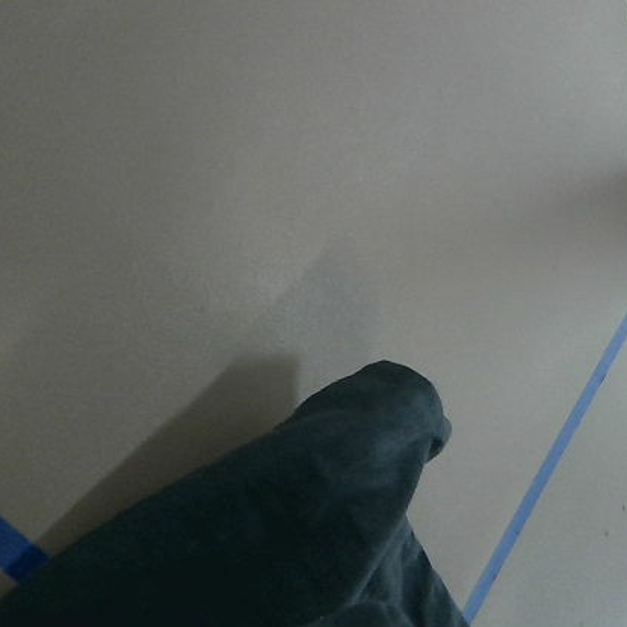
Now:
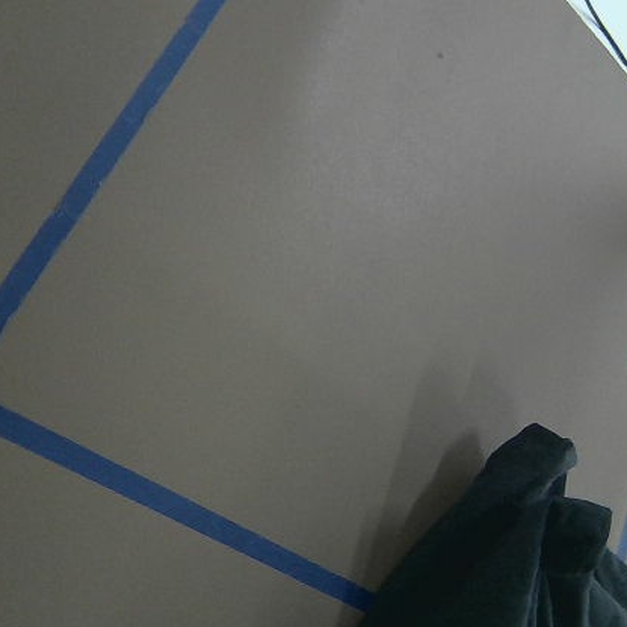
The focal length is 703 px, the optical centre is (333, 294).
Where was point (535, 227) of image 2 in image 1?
[466, 120]
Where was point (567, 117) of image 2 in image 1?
[544, 8]
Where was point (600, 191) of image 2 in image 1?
[562, 121]
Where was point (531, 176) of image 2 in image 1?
[477, 52]
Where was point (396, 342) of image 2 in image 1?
[205, 171]
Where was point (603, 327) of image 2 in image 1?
[523, 293]
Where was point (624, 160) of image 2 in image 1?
[601, 101]
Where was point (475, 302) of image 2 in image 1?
[350, 175]
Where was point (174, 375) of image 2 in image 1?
out of view
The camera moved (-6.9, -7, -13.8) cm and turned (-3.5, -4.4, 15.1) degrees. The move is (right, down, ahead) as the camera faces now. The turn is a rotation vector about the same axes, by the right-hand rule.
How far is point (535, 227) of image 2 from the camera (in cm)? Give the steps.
Same point in image 1: (466, 120)
Lens distortion: small
With the camera's turn undone = (466, 120) rotated by (3.5, 4.4, -15.1) degrees = (467, 34)
Parallax in y = 34 - 227 = -193 px
Pixels from centre = 34 - 294 = -260 px
Depth = (focal length × move down - pixels from centre × move ahead) / parallax = (703 × (-7) - (-260) × (-13.8)) / (-193) = (-4921 - 3588) / (-193) = -8509 / (-193) = 44.1 cm
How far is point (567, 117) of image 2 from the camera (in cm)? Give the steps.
Same point in image 1: (544, 8)
Lens distortion: small
With the camera's turn undone = (544, 8) rotated by (3.5, 4.4, -15.1) degrees = (518, -106)
Parallax in y = -106 - 117 = -223 px
Pixels from centre = -106 - 294 = -400 px
Depth = (focal length × move down - pixels from centre × move ahead) / parallax = (703 × (-7) - (-400) × (-13.8)) / (-223) = (-4921 - 5520) / (-223) = -10441 / (-223) = 46.8 cm
